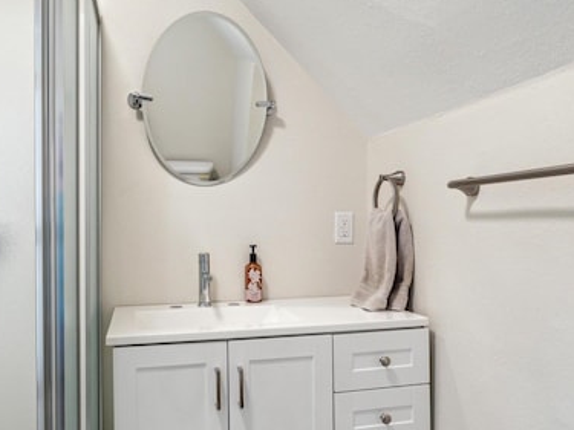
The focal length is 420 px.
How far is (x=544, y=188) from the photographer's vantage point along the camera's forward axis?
99cm

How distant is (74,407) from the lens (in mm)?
946

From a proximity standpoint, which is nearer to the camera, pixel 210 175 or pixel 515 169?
pixel 515 169

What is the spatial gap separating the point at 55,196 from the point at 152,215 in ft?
2.45

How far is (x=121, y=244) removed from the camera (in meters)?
1.46

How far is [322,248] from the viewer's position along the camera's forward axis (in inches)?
66.7

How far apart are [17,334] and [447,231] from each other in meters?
1.12

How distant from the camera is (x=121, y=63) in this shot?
1.51m

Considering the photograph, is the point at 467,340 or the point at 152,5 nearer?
the point at 467,340

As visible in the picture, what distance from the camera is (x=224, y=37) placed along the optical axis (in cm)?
162

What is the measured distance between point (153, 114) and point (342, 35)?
27.2 inches

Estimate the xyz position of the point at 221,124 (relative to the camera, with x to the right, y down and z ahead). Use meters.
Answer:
(-0.25, -0.33, 1.60)

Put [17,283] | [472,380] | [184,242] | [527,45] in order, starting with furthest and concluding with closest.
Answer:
[184,242], [472,380], [527,45], [17,283]

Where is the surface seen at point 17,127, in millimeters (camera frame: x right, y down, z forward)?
(-450, -144, 679)

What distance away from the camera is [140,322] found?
131 centimetres

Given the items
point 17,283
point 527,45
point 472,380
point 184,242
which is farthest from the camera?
point 184,242

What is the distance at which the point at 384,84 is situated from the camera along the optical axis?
141 centimetres

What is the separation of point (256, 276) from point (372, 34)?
866mm

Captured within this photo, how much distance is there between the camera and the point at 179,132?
155 centimetres

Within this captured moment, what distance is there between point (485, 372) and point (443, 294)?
9.9 inches

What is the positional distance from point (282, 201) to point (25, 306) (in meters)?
1.08

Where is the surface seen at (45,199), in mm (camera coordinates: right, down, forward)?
(-422, -26, 705)

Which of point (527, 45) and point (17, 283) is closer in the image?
point (17, 283)
